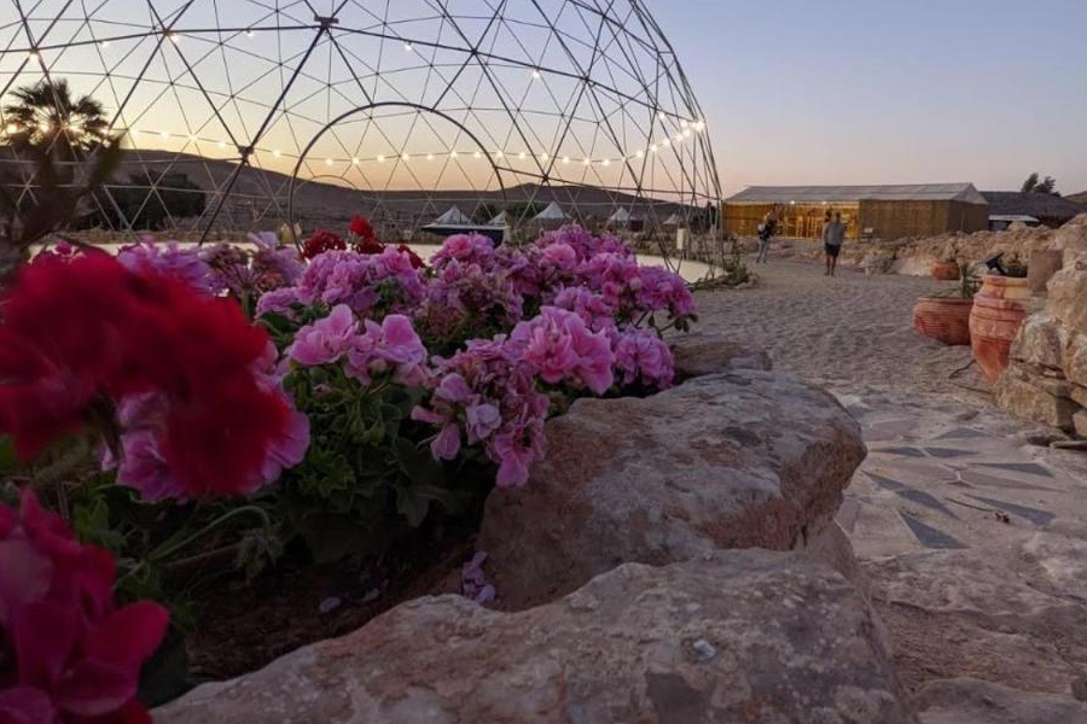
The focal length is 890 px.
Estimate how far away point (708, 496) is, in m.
1.247
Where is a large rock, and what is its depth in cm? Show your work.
Position in the image: (672, 483)
Edges: (477, 543), (854, 421)
Size in pixels = sqrt((854 - 477)^2 + (543 - 421)^2) = 396 px
Real size: about 57.0 cm
Depth = focal length * real size / size in pixels = 890 * 57.0 / 396 = 128.1 cm
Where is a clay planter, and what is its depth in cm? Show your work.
Position in the image: (997, 321)
Edges: (986, 379), (1006, 275)
Size in pixels = sqrt((1006 - 986)^2 + (379 - 275)^2) = 106 px
Real size: about 44.7 cm
Depth = focal length * real size / size in pixels = 890 * 44.7 / 106 = 375.3 cm
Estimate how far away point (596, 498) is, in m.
1.244
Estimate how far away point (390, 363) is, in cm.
119.3
